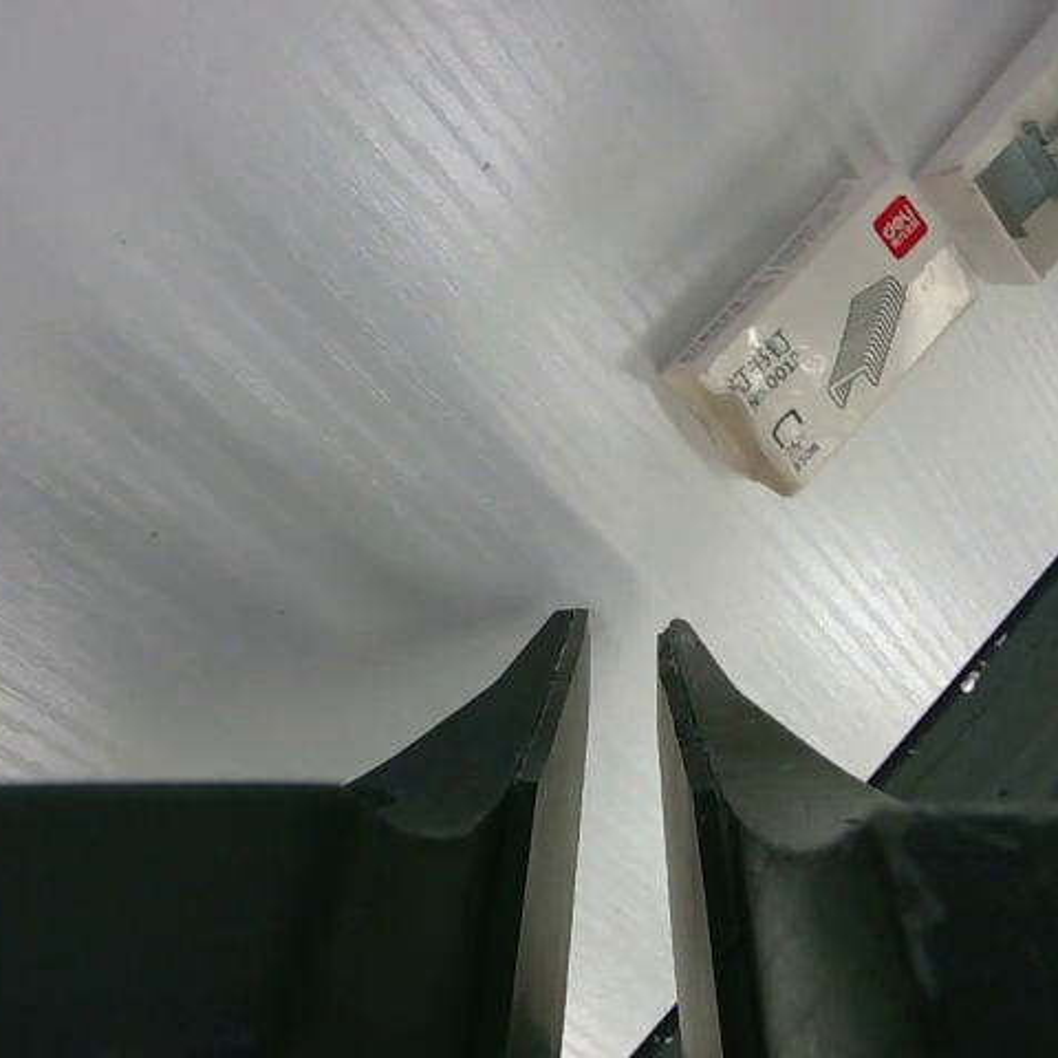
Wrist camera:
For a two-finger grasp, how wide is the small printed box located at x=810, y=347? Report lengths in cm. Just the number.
3.2
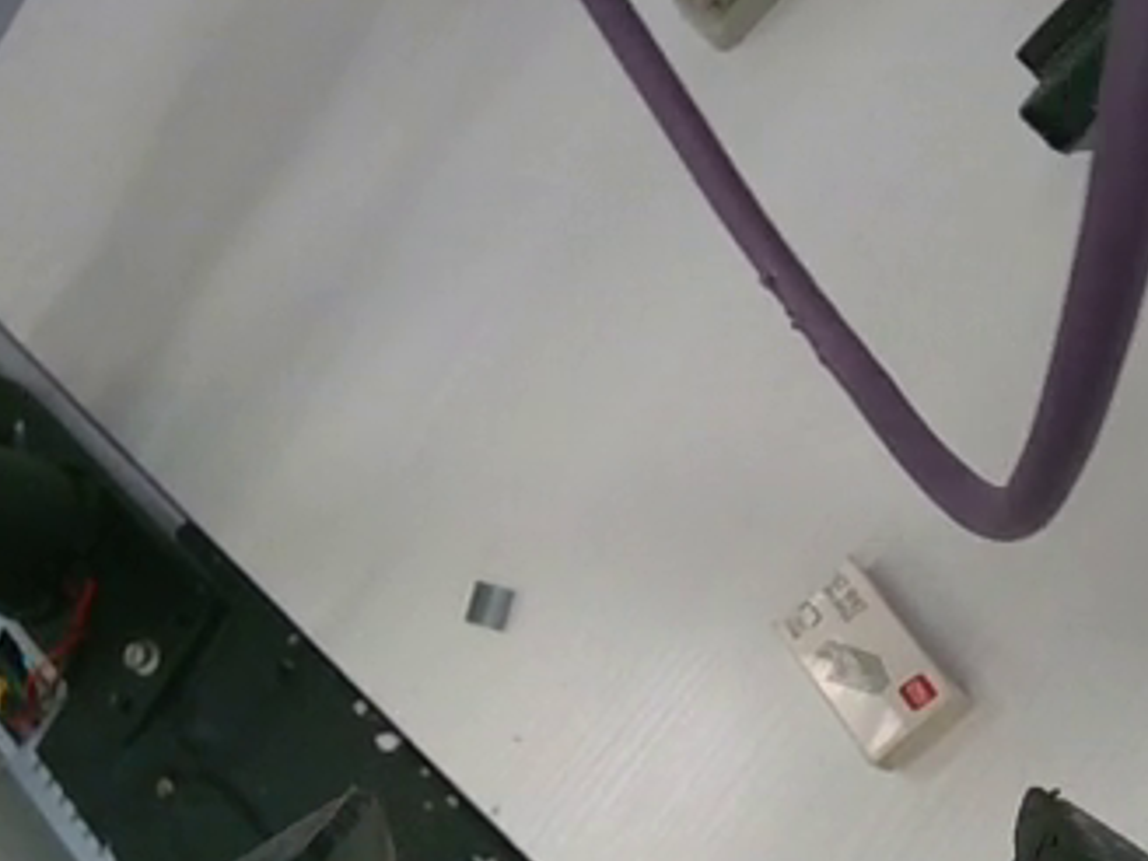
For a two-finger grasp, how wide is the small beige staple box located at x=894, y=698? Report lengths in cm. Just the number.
2.9
